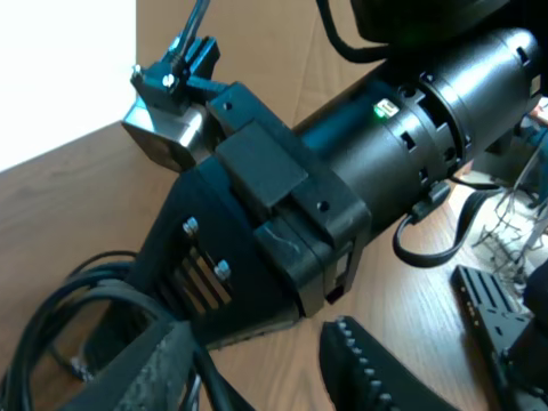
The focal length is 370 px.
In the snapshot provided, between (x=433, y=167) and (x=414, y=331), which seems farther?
(x=414, y=331)

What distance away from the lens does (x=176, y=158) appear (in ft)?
0.588

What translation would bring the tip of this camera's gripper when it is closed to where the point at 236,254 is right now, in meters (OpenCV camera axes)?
(-0.007, -0.018, 0.029)

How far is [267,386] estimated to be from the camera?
353 millimetres

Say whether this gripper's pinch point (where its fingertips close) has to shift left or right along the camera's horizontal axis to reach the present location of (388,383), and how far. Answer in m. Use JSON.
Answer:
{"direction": "right", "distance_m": 0.025}

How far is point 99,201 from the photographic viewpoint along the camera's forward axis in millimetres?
569

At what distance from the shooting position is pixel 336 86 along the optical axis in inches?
32.69

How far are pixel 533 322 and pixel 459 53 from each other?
35.4cm

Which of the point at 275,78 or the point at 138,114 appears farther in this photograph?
the point at 275,78

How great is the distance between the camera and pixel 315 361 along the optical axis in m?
0.392

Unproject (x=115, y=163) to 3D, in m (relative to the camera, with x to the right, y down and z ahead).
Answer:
(-0.301, -0.079, 0.690)

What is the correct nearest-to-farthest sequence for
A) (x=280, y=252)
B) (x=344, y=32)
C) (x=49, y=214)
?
1. (x=280, y=252)
2. (x=49, y=214)
3. (x=344, y=32)

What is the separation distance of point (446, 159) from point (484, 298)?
0.465 metres

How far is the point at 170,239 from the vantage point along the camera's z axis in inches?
5.49

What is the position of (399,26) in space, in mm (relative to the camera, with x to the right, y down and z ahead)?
(42, -61, 128)

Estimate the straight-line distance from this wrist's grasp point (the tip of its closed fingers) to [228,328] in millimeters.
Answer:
35

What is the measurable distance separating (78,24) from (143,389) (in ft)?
2.551

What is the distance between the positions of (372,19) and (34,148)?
686 millimetres

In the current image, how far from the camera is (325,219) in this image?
0.106 m

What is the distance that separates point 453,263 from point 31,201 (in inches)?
26.48

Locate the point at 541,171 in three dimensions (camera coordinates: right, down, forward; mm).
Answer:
(2001, -252, 2848)

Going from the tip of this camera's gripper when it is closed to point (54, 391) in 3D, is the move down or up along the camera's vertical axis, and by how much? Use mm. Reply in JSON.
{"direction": "down", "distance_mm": 123}

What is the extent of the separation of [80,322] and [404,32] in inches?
15.14

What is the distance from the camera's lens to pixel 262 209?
0.115m

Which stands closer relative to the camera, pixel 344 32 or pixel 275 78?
pixel 344 32

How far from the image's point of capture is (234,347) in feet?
1.258

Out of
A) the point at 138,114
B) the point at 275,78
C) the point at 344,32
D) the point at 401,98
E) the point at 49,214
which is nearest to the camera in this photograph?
the point at 401,98
